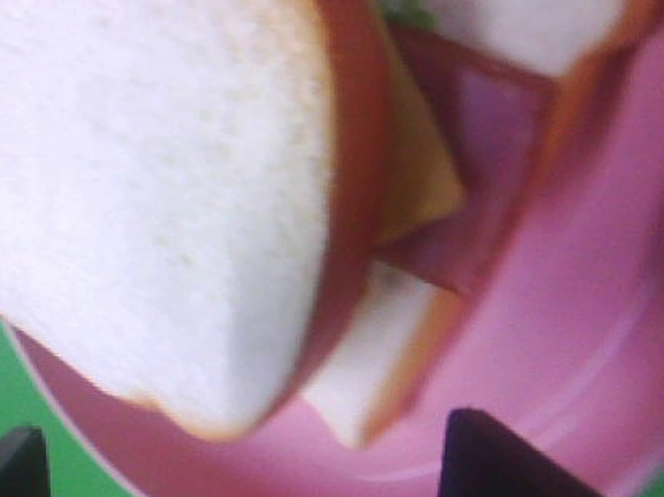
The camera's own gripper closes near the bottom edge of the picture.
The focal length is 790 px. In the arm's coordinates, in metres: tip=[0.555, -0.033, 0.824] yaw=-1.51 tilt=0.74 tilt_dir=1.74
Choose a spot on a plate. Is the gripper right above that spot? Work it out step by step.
Plate: at (599, 342)
Spot straight below the gripper: (427, 332)
Gap right in the image ≈ 0.028 m
Gap up in the image ≈ 0.004 m
Image right, in the arm's axes = (cos(yaw), sin(yaw)) = (cos(-1.51), sin(-1.51)) = (0.061, -0.998)
Image up, in the arm's axes = (-sin(yaw), cos(yaw)) = (0.998, 0.061)
Move = gap right · image right + gap up · image up = 0.028 · (0.061, -0.998) + 0.004 · (0.998, 0.061) = (0.006, -0.028) m
Target = tip + move = (0.555, -0.033) + (0.006, -0.028) = (0.561, -0.061) m
Length of the move = √(0.006² + (-0.028)²) = 0.029 m
Lined up (within 0.02 m)? 0.029 ≥ 0.02, so no
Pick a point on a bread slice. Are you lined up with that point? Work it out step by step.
Bread slice: at (152, 116)
Spot straight below the gripper: (427, 332)
Gap right in the image ≈ -0.045 m
Gap up in the image ≈ 0.043 m
Image right, in the arm's axes = (cos(yaw), sin(yaw)) = (cos(-1.51), sin(-1.51)) = (0.061, -0.998)
Image up, in the arm's axes = (-sin(yaw), cos(yaw)) = (0.998, 0.061)
Move = gap right · image right + gap up · image up = -0.045 · (0.061, -0.998) + 0.043 · (0.998, 0.061) = (0.040, 0.048) m
Target = tip + move = (0.555, -0.033) + (0.040, 0.048) = (0.595, 0.015) m
Length of the move = √(0.040² + 0.048²) = 0.062 m
Lined up (within 0.02 m)? 0.062 ≥ 0.02, so no
